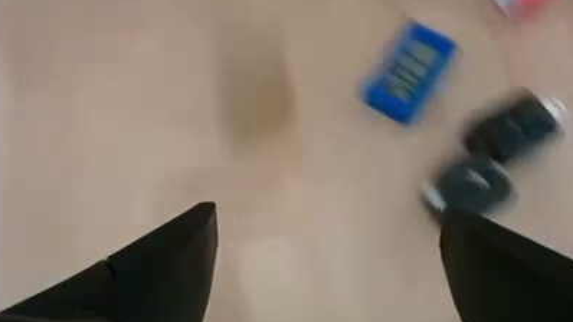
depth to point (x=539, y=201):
26.9 centimetres
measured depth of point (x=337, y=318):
24.8 centimetres
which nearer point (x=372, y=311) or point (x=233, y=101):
Point (x=372, y=311)
